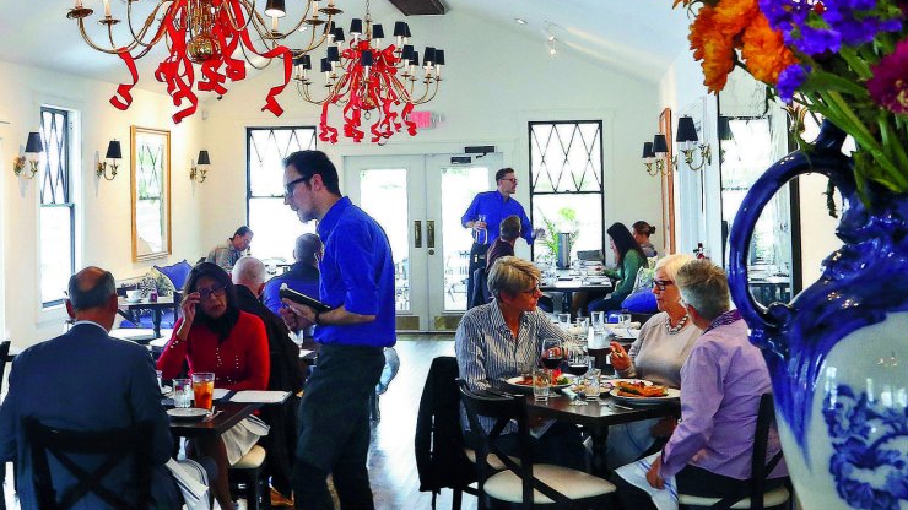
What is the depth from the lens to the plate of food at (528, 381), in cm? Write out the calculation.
Opposite edges: (502, 380), (573, 380)
Real size parallel to the image plane ≈ 30.9 cm
Size in the image = 573 - 502 = 71 px
Focal length ≈ 1040 px
Distance from the camera = focal length · real size / size in the image = 1040 · 30.9 / 71 = 452.6 cm
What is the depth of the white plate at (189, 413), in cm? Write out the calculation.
Opposite edges: (166, 412), (211, 413)
Real size parallel to the image plane ≈ 18.5 cm
Size in the image = √((211 - 166)² + (413 - 412)²) = 45 px
Distance from the camera = focal length · real size / size in the image = 1040 · 18.5 / 45 = 427.6 cm
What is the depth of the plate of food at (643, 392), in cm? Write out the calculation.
Opposite edges: (608, 392), (679, 394)
Real size parallel to the image plane ≈ 29.5 cm
Size in the image = √((679 - 608)² + (394 - 392)²) = 71 px
Distance from the camera = focal length · real size / size in the image = 1040 · 29.5 / 71 = 432.1 cm
